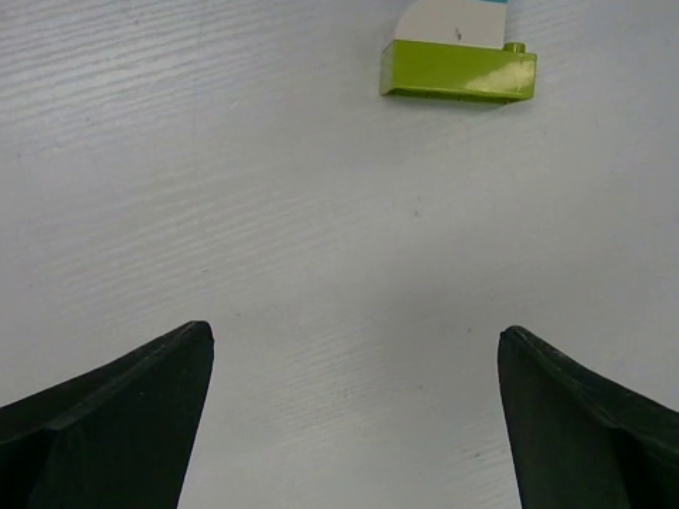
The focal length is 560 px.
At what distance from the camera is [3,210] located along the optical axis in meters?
0.26

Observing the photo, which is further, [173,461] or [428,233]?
[428,233]

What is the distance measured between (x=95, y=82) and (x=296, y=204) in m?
0.10

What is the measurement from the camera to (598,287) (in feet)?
0.95

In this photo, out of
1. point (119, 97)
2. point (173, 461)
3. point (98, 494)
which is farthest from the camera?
point (119, 97)

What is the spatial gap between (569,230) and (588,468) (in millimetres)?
221

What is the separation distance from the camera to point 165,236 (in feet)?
0.87

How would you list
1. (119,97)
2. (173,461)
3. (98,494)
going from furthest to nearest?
(119,97) → (173,461) → (98,494)

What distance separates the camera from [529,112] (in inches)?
10.65

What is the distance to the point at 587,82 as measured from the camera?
271mm

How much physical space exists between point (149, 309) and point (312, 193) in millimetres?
96

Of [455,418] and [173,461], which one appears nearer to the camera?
[173,461]

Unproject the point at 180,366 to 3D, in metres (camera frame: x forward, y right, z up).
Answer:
(0.127, -0.036, -0.025)

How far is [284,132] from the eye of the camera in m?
0.26

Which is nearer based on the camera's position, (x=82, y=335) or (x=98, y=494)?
(x=98, y=494)

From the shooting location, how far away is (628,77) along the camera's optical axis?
272mm

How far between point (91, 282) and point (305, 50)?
147mm

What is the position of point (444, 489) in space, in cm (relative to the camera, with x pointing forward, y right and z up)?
(30.1, 5.8, -13.1)

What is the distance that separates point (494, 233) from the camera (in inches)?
10.98

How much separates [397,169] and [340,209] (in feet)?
0.11

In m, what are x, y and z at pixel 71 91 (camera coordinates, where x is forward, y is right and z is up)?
(0.251, -0.117, 0.071)

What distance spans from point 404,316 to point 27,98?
0.20 m

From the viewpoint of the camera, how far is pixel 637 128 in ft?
0.91
